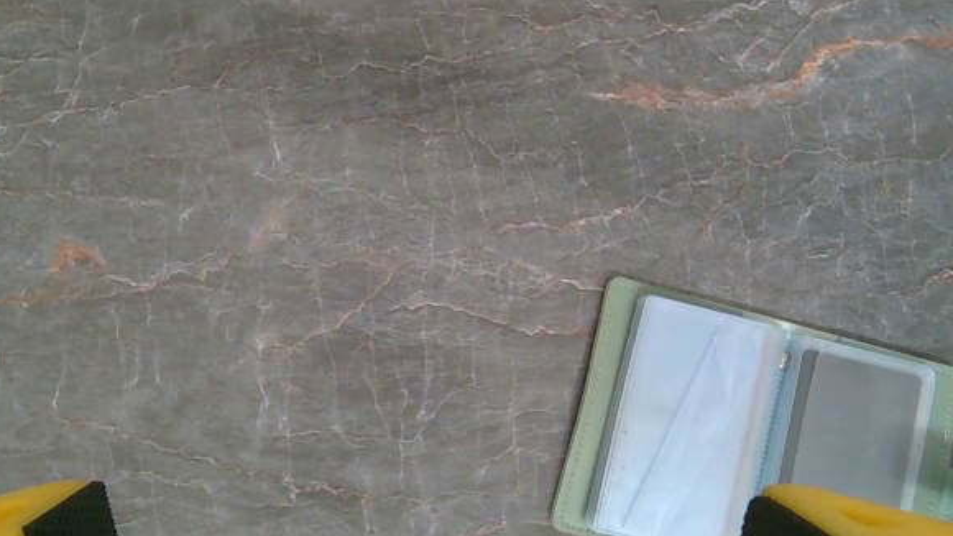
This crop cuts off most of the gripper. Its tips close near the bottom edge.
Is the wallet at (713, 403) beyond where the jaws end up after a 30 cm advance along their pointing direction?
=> no
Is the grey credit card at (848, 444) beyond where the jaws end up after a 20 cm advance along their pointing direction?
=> no
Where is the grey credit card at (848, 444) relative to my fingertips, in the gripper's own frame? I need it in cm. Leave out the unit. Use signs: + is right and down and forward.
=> 17.2, 10.5, 13.9
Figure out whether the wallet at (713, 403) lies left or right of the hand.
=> right
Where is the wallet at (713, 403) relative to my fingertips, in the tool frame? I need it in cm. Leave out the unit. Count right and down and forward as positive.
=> 11.5, 8.7, 14.2
